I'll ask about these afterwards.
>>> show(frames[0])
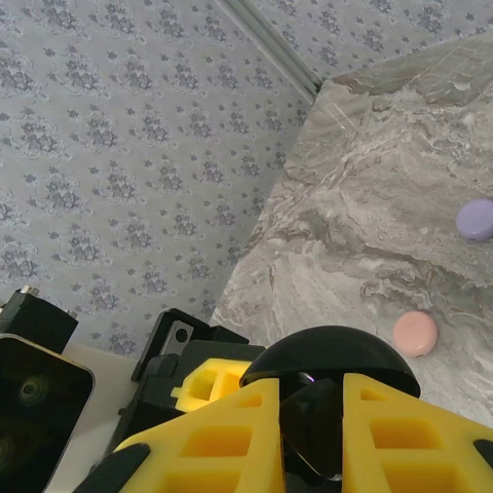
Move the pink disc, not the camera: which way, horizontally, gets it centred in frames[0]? left
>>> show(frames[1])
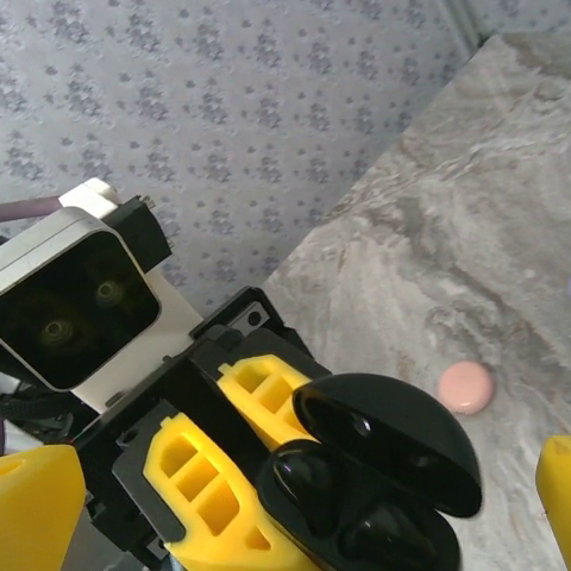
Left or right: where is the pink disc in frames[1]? right
